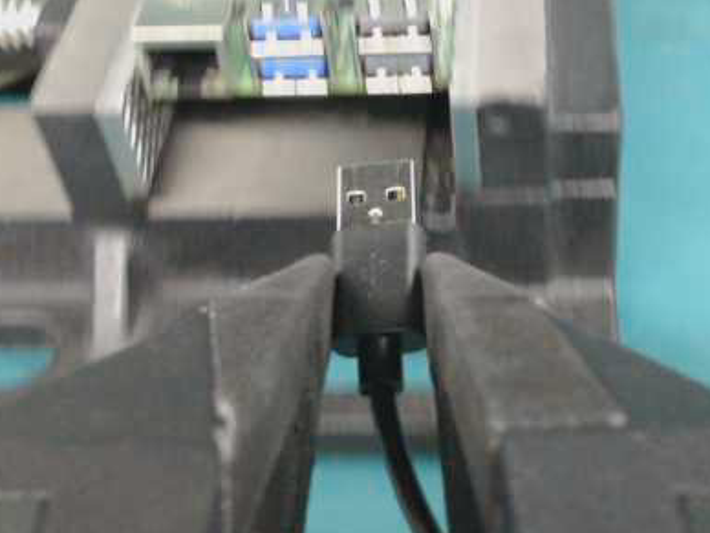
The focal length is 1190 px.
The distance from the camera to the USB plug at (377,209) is 0.168 m.
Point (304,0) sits 0.198 m from the camera.
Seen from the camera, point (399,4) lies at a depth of 0.194 m.
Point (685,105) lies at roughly 0.272 m from the camera.
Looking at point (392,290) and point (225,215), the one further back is point (225,215).
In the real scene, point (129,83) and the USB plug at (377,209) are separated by 0.063 m, point to point.
